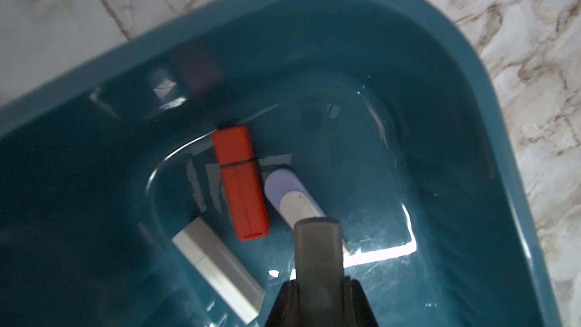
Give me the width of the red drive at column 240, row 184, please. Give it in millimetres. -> 17 mm
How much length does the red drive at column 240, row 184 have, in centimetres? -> 5.4 cm
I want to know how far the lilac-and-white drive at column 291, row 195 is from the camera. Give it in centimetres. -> 11.9 cm
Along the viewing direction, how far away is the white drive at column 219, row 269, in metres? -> 0.119 m
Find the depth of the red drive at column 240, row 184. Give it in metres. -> 0.117 m
